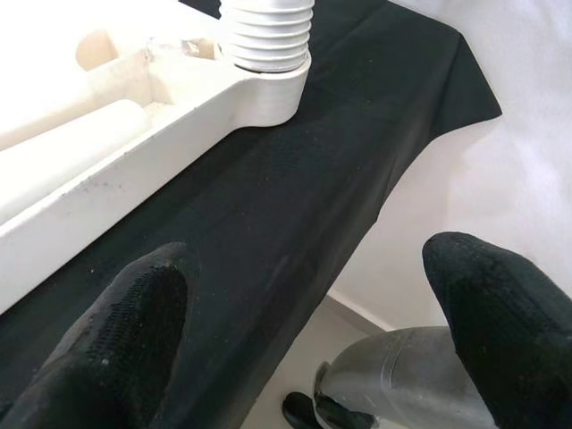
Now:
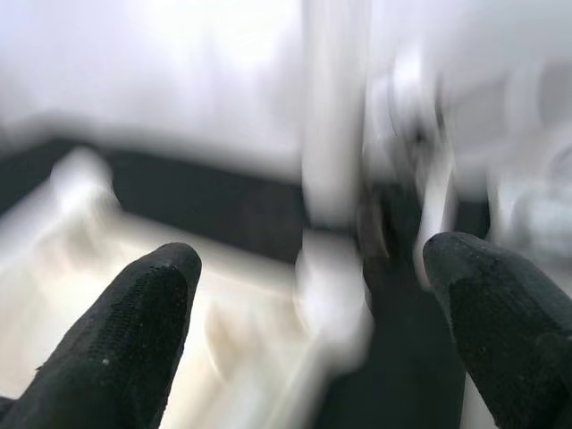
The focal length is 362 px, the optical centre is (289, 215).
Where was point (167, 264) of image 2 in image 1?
on the gripper
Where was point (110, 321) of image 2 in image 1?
on the gripper
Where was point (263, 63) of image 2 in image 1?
out of view
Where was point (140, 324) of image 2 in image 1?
on the gripper
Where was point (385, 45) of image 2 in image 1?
out of view
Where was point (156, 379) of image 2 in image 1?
on the gripper
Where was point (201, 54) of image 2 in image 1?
out of view
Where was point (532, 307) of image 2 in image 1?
on the gripper
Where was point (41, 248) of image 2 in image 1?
out of view
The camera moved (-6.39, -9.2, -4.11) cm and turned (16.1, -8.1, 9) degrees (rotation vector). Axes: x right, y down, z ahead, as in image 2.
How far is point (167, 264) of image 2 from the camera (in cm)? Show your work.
In image 1: it moves with the camera, so can't triangulate
Depth ≈ 8.1 cm
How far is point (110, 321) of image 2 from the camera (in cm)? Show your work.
In image 1: it moves with the camera, so can't triangulate
Depth ≈ 6.3 cm
